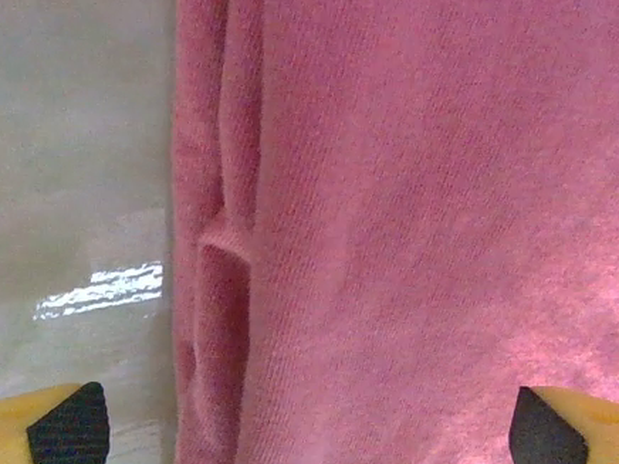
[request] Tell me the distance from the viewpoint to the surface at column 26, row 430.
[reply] About 7.4 cm.
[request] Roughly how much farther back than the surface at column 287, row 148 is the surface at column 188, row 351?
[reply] About 2.0 cm.
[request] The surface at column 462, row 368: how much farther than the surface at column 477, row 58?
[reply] About 3.9 cm.
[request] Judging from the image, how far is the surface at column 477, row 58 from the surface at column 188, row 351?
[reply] About 9.1 cm.
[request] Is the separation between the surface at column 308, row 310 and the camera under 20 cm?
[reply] Yep.
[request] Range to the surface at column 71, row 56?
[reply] About 8.9 cm.
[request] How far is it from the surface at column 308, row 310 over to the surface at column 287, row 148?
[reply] About 3.8 cm.
